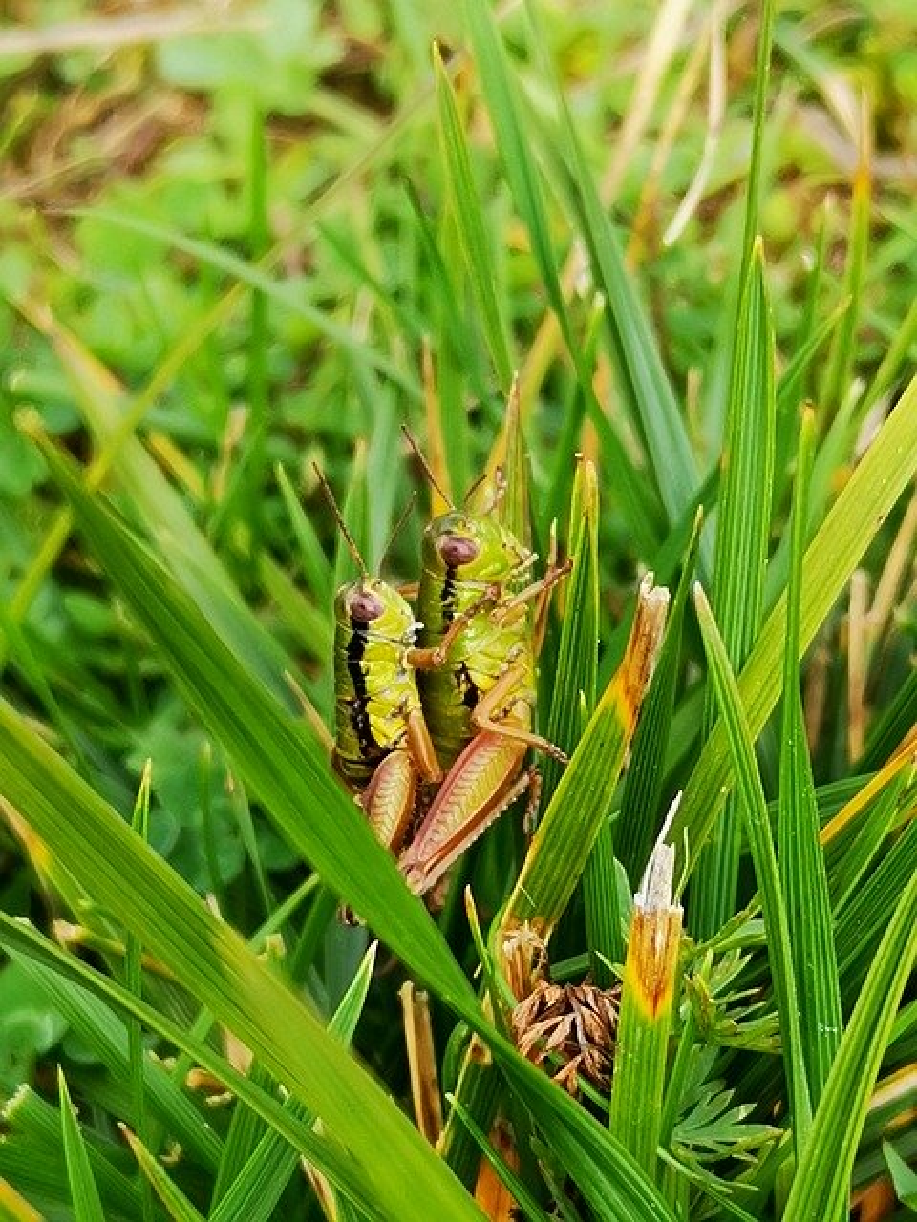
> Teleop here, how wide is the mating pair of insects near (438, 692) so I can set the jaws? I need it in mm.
Somewhere near 15 millimeters.
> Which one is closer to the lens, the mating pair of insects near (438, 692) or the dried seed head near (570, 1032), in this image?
The closer one is the dried seed head.
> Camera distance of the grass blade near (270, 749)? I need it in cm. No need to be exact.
11 centimeters from the camera.
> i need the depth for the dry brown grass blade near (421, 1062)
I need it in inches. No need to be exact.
6 inches, roughly.
